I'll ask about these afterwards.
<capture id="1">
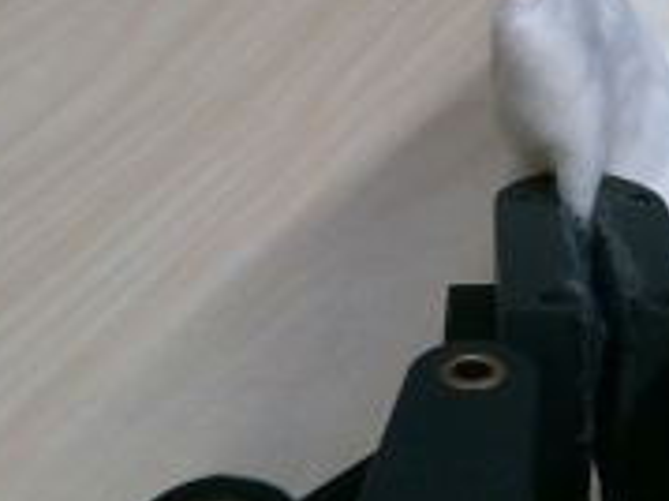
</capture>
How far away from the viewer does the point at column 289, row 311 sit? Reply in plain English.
209 millimetres, roughly.
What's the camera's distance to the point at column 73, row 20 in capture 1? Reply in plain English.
The camera is 272 millimetres from the point at column 73, row 20 in capture 1.
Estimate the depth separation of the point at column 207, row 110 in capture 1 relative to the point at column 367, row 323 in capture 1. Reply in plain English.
By about 42 millimetres.
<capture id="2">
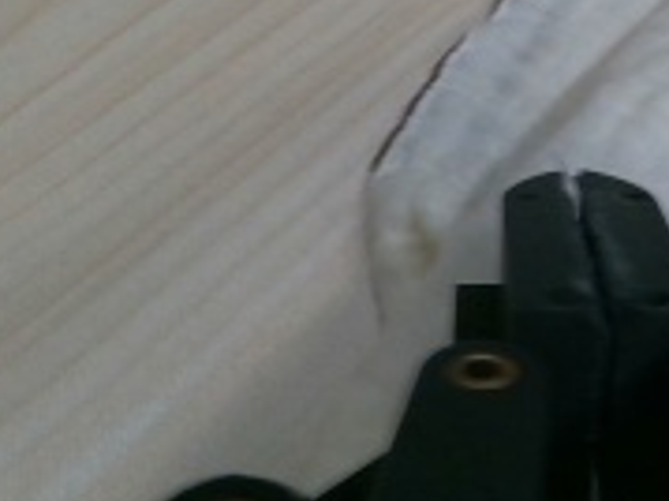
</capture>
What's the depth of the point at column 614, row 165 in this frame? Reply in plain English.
Around 116 millimetres.
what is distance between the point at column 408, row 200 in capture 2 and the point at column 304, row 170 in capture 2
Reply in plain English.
Just about 20 millimetres.
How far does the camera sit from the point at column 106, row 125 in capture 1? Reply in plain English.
Maybe 247 millimetres.
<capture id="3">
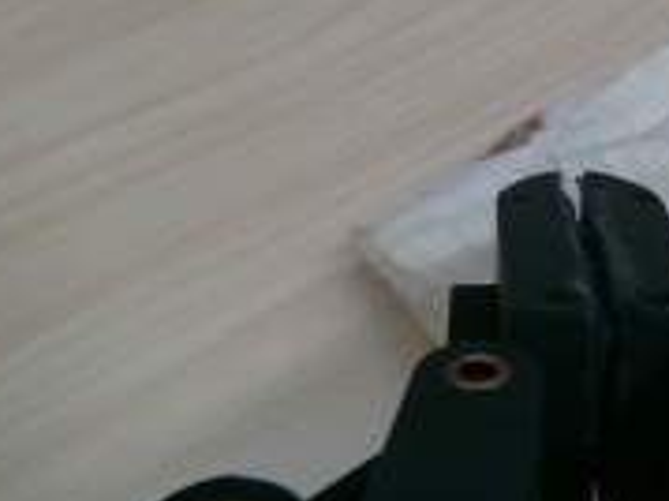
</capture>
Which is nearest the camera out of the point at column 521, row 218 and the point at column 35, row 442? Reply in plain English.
The point at column 521, row 218 is closest.
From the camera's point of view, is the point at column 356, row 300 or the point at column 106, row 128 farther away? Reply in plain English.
The point at column 106, row 128 lies farther out.
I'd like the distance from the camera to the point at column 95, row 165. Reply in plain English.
About 235 millimetres from the camera.
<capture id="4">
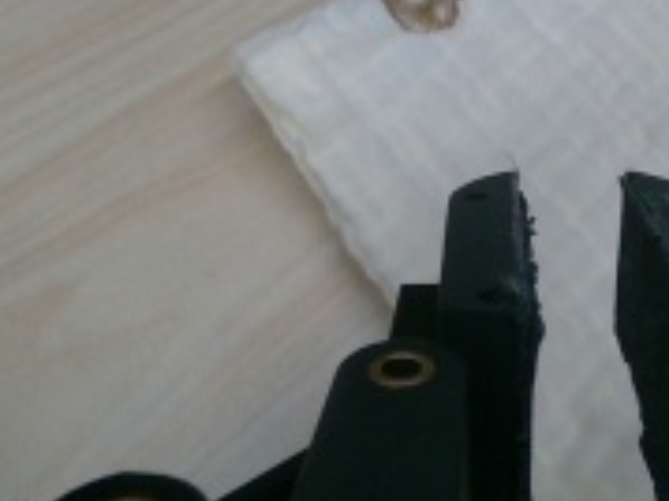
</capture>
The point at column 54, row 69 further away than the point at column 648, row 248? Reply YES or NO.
YES
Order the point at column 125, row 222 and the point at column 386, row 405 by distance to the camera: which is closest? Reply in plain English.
Pretty sure it's the point at column 386, row 405.
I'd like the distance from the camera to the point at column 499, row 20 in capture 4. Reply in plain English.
The point at column 499, row 20 in capture 4 sits about 197 millimetres away.
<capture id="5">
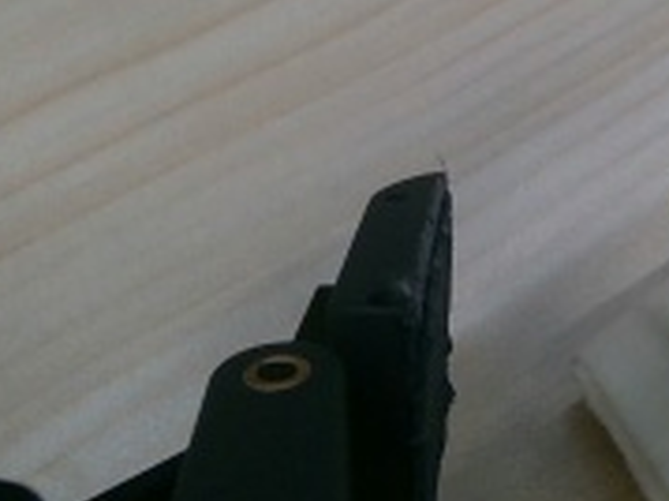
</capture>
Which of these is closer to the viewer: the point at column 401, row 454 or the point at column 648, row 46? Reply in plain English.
Should be the point at column 401, row 454.
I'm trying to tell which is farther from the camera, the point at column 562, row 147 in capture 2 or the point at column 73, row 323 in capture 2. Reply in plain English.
The point at column 73, row 323 in capture 2 sits farther back.
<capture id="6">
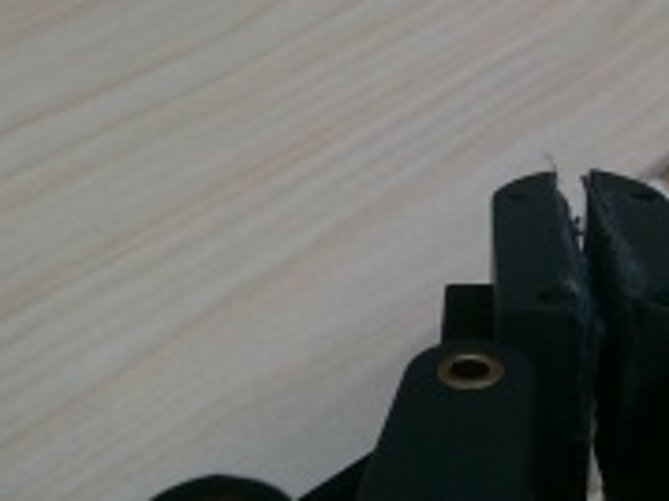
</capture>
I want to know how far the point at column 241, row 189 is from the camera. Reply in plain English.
Depth: 212 millimetres.
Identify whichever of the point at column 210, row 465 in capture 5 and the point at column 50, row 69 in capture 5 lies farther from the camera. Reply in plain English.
The point at column 50, row 69 in capture 5 is farther.
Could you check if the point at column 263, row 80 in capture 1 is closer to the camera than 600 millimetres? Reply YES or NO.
YES
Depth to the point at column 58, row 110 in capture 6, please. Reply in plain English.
Approximately 235 millimetres.
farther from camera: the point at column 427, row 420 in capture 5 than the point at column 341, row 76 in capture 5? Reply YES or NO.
NO
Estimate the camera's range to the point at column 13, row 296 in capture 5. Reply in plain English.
Maybe 142 millimetres.
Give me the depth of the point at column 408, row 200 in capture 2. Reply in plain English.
The point at column 408, row 200 in capture 2 sits about 145 millimetres away.
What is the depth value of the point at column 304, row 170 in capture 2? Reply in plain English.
Depth: 152 millimetres.
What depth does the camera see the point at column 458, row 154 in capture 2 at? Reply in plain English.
Roughly 145 millimetres from the viewpoint.
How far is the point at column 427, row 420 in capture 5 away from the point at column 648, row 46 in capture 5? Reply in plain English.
approx 94 millimetres
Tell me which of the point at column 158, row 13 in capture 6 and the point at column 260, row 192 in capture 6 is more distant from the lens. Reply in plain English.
The point at column 158, row 13 in capture 6 lies farther out.
